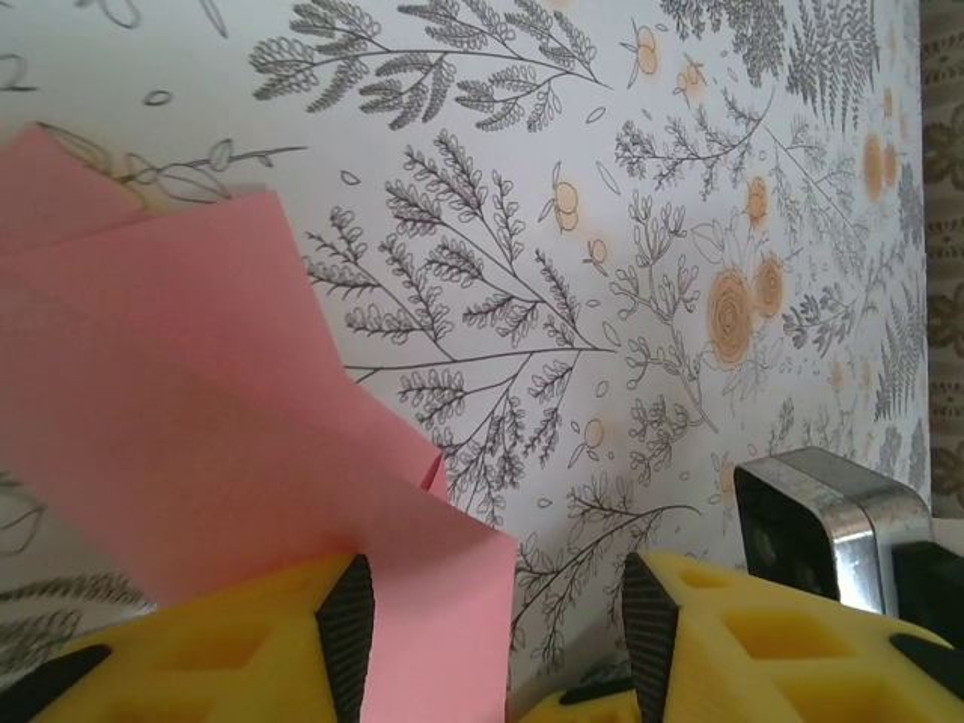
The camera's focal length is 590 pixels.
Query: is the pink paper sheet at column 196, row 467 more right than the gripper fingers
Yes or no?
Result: No.
